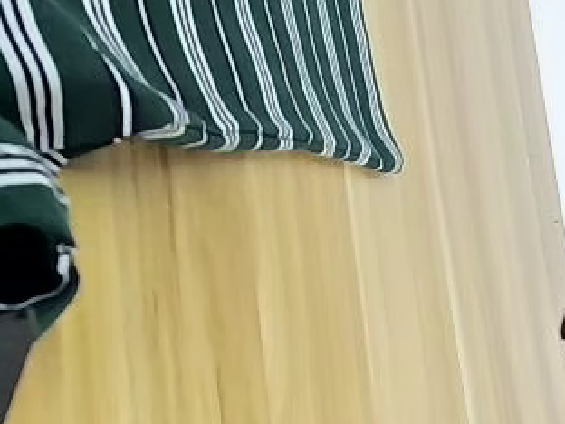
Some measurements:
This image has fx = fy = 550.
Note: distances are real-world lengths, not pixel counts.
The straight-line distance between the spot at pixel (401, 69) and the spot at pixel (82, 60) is 0.286 metres.
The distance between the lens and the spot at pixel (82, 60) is 0.140 metres.
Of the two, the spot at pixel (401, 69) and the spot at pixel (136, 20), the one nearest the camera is the spot at pixel (136, 20).
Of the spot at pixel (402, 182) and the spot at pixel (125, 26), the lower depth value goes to the spot at pixel (125, 26).
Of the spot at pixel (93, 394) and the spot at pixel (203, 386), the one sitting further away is the spot at pixel (203, 386).
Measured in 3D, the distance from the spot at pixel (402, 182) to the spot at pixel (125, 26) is 0.229 metres.
